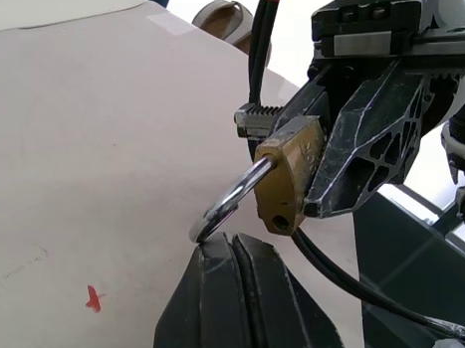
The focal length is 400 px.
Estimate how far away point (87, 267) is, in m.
0.21
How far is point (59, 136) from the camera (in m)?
0.28
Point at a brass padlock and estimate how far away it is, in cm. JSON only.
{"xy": [286, 183], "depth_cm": 9.1}
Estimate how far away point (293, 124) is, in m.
0.10
